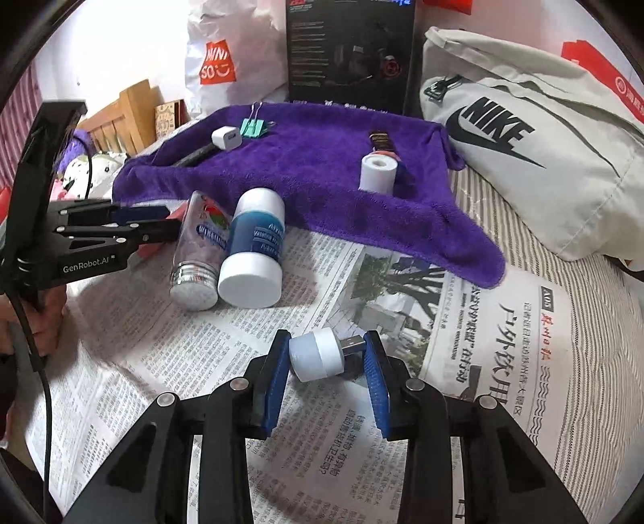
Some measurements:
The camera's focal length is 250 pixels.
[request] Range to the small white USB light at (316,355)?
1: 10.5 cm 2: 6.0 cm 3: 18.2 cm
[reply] 1
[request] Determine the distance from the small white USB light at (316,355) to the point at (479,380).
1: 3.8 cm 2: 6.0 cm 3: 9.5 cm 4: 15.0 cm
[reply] 3
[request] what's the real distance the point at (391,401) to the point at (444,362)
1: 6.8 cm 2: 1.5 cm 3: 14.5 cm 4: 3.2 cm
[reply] 1
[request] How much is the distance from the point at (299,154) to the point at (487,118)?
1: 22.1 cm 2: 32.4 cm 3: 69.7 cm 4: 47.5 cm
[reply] 1
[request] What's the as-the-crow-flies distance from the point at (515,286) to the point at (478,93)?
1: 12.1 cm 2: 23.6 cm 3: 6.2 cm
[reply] 2
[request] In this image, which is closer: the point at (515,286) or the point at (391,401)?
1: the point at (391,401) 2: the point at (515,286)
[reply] 1
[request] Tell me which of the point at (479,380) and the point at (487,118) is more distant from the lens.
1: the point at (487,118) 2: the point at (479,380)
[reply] 1
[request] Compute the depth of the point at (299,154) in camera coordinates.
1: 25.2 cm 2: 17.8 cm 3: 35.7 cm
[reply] 1
